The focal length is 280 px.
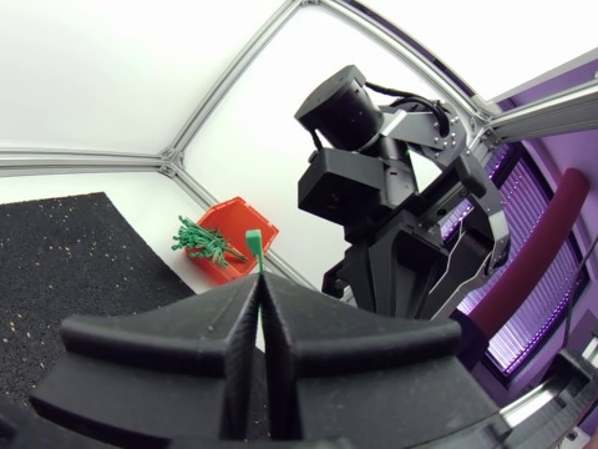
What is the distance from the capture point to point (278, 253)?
862 mm

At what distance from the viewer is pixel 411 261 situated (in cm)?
17.6

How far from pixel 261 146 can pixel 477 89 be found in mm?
669

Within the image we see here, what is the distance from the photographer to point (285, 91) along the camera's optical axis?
0.77 meters

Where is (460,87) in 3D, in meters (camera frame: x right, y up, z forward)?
(0.499, 0.388, 0.675)

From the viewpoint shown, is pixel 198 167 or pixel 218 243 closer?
pixel 218 243

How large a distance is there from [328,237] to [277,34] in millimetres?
647

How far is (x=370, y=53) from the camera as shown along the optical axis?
713mm

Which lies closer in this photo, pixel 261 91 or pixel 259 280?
pixel 259 280

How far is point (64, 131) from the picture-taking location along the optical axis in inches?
15.58

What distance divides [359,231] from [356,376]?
16.3 cm

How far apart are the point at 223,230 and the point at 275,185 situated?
0.20 m

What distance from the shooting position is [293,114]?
2.555 ft

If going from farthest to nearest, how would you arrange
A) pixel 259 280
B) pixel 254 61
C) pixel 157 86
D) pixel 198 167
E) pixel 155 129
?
1. pixel 198 167
2. pixel 254 61
3. pixel 155 129
4. pixel 157 86
5. pixel 259 280

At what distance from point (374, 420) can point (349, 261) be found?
0.563ft

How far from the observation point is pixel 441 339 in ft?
0.14

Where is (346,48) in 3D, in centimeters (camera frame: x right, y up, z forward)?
(16.0, 51.7, 71.8)

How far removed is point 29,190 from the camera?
314 millimetres

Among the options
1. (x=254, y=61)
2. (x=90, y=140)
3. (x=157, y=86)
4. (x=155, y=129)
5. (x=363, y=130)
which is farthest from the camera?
(x=254, y=61)

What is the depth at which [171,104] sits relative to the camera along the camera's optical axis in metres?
0.66

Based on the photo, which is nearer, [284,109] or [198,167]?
[284,109]

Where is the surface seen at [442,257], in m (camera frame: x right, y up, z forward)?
(0.097, -0.023, 0.171)

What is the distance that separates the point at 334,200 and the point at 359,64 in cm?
71.1
